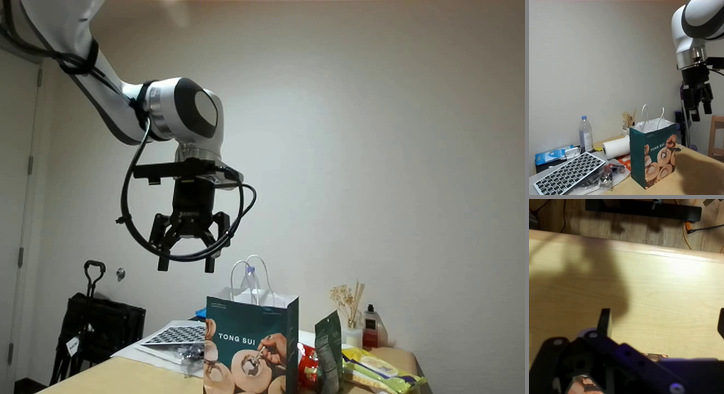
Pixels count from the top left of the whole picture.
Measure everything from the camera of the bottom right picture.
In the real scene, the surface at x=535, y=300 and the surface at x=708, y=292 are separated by 458 mm, point to point.
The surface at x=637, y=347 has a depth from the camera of 545 mm.
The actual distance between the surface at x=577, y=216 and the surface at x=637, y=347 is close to 1033 mm.
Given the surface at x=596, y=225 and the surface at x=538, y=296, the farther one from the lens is the surface at x=596, y=225.
